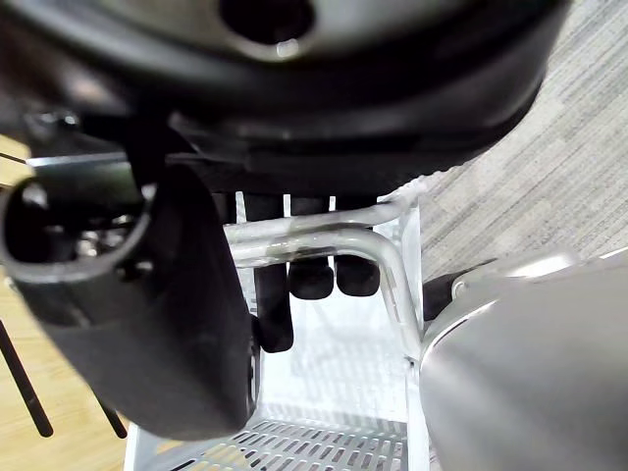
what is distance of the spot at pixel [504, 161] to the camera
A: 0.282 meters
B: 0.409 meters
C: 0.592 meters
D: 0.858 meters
C

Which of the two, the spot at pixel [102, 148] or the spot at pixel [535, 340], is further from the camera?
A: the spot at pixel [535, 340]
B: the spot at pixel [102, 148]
A

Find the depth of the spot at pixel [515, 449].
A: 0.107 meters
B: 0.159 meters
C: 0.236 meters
A

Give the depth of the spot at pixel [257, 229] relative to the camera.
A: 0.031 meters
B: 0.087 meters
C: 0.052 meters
B

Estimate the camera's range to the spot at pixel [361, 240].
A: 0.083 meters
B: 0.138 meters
A

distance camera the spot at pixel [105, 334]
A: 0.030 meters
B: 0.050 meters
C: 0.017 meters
B

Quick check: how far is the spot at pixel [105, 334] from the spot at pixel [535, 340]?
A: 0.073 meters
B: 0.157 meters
B

